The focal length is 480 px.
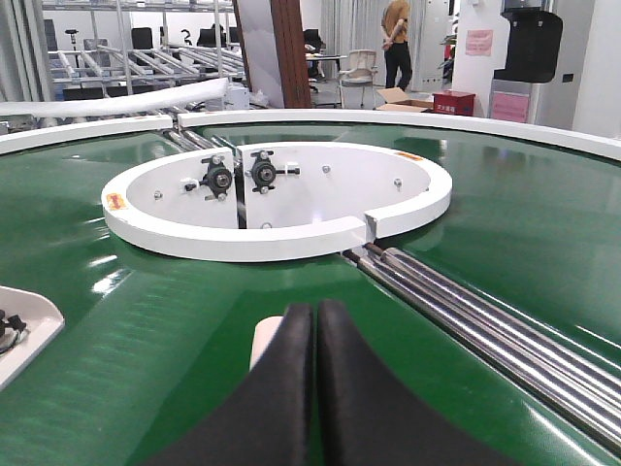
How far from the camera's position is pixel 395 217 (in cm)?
72.2

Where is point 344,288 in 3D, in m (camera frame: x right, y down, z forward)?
(0.043, 0.090, 0.598)

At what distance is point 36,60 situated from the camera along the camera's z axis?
254.9 centimetres

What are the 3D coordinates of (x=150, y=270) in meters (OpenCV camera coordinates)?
(-0.213, 0.072, 0.643)

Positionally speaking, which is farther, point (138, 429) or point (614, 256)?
point (614, 256)

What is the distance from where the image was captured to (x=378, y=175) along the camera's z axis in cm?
111.8

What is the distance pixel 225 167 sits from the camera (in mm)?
1112

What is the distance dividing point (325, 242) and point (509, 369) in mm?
289

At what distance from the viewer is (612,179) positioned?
1.03 m

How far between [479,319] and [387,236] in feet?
0.77

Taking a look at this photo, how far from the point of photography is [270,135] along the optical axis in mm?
1514

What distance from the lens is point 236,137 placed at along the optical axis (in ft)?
4.87

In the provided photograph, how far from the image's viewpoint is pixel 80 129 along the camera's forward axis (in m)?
1.40

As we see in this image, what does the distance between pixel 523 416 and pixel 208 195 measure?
85.0 centimetres

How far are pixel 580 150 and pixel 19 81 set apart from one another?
8.340 feet

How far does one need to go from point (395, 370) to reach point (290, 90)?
1831 mm

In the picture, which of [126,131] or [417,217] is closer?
[417,217]

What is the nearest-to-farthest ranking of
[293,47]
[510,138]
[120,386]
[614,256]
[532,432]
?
[532,432]
[120,386]
[614,256]
[510,138]
[293,47]

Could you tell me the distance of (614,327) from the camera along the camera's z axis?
520mm

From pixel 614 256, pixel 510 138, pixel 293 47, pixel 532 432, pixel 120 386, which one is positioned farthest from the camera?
pixel 293 47

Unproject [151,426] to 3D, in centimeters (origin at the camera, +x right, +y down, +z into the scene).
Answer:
(-12.8, 17.1, 39.2)

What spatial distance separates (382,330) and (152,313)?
0.851 feet

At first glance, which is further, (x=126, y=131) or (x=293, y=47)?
(x=293, y=47)
